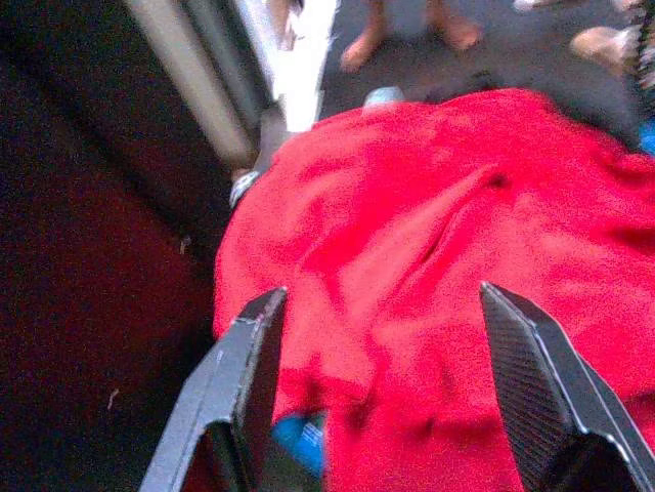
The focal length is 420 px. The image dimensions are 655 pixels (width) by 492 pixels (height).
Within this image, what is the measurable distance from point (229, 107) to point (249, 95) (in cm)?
5.5

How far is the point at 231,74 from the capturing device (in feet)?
2.956

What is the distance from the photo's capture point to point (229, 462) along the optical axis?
0.237ft

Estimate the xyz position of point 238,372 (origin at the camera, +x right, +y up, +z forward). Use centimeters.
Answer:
(-1.6, -2.2, 7.4)

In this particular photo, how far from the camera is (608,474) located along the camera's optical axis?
6.5 cm

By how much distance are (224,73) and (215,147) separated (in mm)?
200

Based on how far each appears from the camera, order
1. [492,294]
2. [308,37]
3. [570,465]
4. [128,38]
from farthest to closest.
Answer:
1. [308,37]
2. [128,38]
3. [492,294]
4. [570,465]

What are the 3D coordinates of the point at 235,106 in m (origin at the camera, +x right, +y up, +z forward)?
(-0.216, 0.319, 0.954)

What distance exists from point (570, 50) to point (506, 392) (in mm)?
1095

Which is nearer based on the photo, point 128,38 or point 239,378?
point 239,378

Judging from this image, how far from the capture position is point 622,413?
67mm

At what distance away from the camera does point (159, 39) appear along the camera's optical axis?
0.881 metres

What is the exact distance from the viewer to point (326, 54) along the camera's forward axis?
1204 mm

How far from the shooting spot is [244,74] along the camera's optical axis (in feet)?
2.952

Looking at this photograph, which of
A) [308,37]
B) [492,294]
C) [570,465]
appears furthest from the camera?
[308,37]

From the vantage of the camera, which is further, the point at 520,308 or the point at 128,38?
the point at 128,38

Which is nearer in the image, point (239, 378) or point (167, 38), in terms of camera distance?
point (239, 378)

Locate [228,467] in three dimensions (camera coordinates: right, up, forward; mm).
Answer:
(-18, -39, 73)

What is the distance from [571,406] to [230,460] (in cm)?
5.8

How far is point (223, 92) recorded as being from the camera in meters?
0.931

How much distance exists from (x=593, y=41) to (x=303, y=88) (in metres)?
0.681

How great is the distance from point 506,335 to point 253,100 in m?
0.952

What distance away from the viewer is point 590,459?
0.221 ft
